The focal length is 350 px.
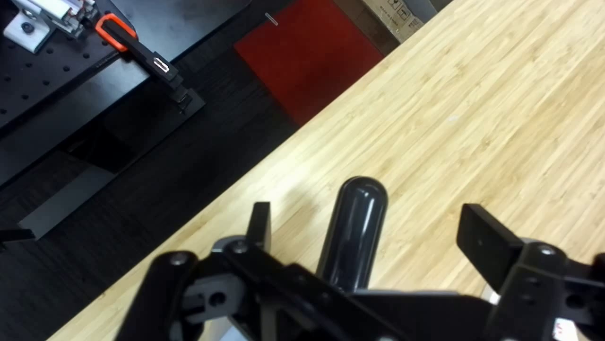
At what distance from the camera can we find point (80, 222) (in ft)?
3.668

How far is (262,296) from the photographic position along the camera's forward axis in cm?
9.5

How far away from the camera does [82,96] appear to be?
0.409m

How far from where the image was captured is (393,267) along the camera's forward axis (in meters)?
0.310

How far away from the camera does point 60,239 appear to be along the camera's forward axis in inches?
43.38

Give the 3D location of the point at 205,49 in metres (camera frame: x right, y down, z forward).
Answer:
(-0.354, -0.444, 1.263)

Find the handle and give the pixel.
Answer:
(354, 231)

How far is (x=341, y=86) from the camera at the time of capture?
139.7cm

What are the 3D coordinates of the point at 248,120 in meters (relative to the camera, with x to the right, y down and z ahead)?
(-0.199, -0.191, 1.284)

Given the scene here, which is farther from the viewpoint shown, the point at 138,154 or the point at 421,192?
the point at 138,154

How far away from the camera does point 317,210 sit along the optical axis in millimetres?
298

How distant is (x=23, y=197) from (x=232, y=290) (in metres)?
1.271

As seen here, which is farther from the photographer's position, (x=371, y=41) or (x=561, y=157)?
(x=371, y=41)

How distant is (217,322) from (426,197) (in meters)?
0.211

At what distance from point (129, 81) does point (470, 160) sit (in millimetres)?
399

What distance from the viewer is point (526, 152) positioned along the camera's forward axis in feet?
1.183

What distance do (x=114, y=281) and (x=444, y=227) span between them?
1.124 m
